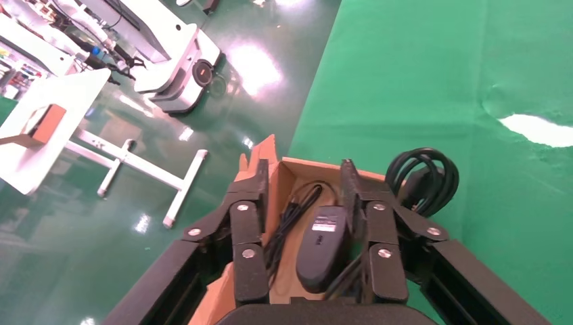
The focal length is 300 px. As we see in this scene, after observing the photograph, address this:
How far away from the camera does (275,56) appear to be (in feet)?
6.568

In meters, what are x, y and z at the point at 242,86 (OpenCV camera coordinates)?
(-0.301, -0.521, 2.025)

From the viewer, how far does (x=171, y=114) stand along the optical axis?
2297 mm

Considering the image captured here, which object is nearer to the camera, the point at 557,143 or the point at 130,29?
the point at 557,143

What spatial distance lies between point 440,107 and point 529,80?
0.095m

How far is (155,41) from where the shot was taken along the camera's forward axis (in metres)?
1.953

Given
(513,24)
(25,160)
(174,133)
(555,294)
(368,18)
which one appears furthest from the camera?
(174,133)

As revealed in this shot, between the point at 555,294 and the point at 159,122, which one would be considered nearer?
the point at 555,294

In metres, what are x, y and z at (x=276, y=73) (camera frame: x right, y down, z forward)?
(-0.065, -0.575, 1.909)

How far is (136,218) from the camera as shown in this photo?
5.843 feet

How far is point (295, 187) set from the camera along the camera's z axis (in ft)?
1.394

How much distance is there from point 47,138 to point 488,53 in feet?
4.748

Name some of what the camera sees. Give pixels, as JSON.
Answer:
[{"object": "mouse", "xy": [323, 247]}]

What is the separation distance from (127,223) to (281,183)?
1730 millimetres

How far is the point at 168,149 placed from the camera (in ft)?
6.852

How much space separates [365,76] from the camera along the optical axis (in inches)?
18.08

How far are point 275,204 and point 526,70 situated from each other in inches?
13.65

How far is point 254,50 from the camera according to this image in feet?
7.095
